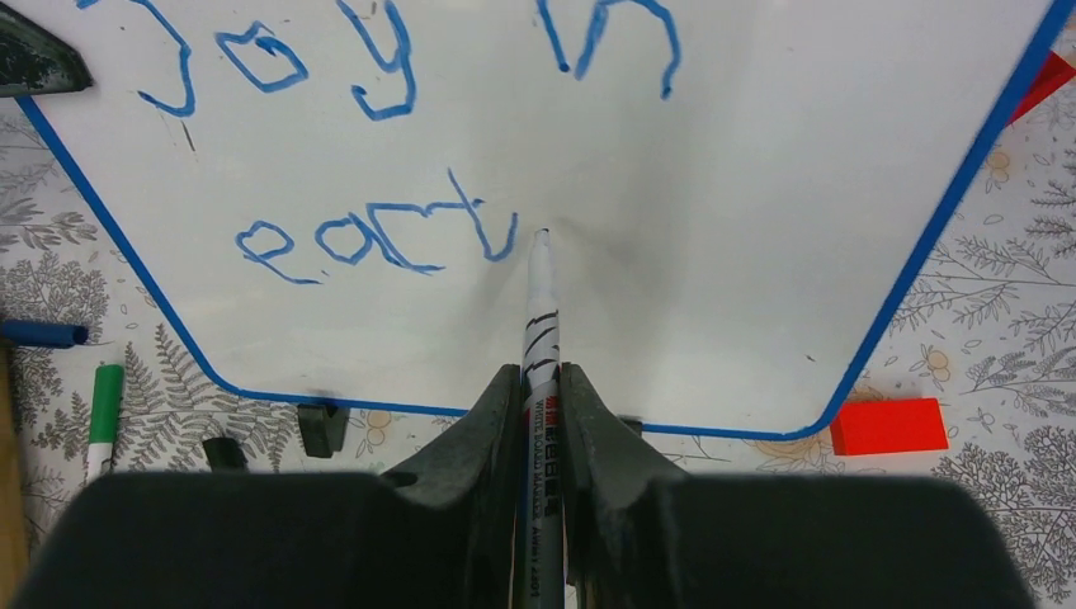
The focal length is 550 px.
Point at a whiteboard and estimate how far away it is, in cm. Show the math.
Location: (326, 151)
Endpoints: (100, 219), (947, 219)
Size in pixels = 947 − 100 = 847 px
Actual size ≈ 29.9 cm
Distance = focal length × actual size ÷ size in pixels = 550 × 29.9 ÷ 847 = 19.4 cm
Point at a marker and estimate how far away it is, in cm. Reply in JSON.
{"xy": [109, 373], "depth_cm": 29.8}
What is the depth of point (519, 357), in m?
0.240
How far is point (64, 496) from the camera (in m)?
0.288
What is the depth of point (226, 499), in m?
0.033
